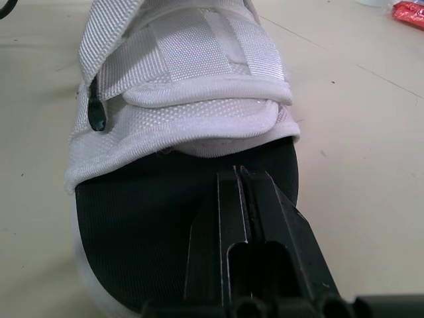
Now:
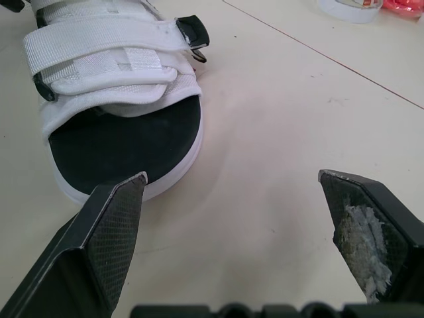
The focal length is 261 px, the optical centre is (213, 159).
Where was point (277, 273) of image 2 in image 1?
out of view
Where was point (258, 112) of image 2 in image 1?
[382, 175]
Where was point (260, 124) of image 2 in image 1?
[389, 196]
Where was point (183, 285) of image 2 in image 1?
out of view
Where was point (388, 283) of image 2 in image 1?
on the gripper
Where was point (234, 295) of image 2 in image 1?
out of view
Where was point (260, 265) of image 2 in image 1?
out of view
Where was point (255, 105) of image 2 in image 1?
[376, 163]
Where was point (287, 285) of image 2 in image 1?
out of view
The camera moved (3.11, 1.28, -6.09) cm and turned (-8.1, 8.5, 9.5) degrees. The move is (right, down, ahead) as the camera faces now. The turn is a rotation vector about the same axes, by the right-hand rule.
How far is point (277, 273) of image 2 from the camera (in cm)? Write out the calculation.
In image 1: out of view, so can't triangulate
Depth ≈ 13.6 cm
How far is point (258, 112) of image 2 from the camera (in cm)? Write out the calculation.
In image 1: (382, 175)
Lens distortion: small
Without the rotation = (382, 175) rotated by (8.1, -8.5, -9.5) degrees = (330, 115)
Shift in x = 330 - 258 = 72 px
Pixels from centre = 330 - 213 = 117 px
Depth = (focal length · move right - pixels from centre · move ahead) / shift = (261 · 3.11 - 117 · (-6.09)) / 72 = (811.71 - (-712.53)) / 72 = 1524.24 / 72 = 21.2 cm
